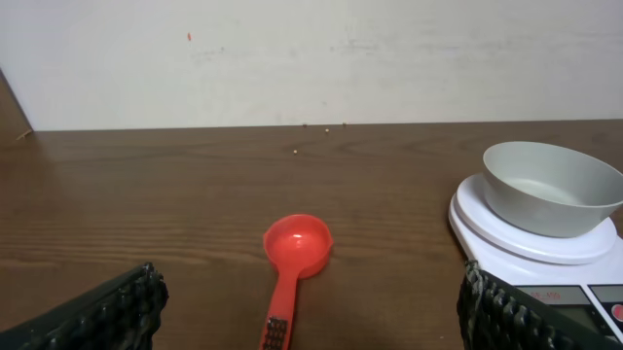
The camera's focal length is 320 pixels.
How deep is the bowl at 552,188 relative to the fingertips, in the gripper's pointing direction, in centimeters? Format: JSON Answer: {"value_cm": 23}
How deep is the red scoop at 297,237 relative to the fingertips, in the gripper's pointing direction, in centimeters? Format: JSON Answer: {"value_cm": 19}
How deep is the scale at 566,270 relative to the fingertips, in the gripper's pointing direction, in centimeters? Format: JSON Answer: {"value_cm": 14}
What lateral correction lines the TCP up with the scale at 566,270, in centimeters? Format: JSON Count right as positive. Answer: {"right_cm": 22}
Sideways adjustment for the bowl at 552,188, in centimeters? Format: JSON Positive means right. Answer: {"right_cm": 26}
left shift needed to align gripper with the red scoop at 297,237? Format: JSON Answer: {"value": true}
